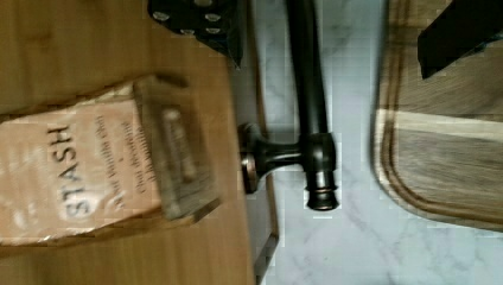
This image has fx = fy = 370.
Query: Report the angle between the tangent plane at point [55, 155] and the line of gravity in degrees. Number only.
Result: 65
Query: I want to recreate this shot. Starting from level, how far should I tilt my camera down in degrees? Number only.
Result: 78
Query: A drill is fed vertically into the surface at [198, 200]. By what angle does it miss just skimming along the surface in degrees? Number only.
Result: 0
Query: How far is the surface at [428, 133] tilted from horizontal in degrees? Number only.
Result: 0
